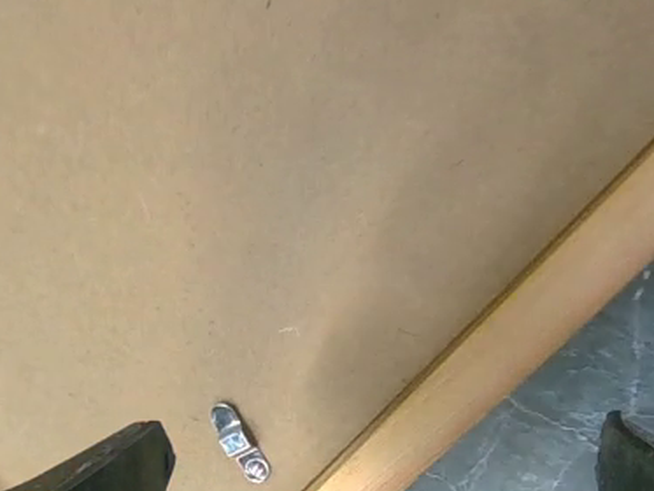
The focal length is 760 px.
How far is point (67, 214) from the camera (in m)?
0.197
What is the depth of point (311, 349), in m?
0.189
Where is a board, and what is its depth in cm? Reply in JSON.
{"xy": [135, 174], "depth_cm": 18.8}
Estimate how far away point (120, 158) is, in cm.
18.8
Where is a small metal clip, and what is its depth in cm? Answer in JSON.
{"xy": [239, 446], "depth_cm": 20.1}
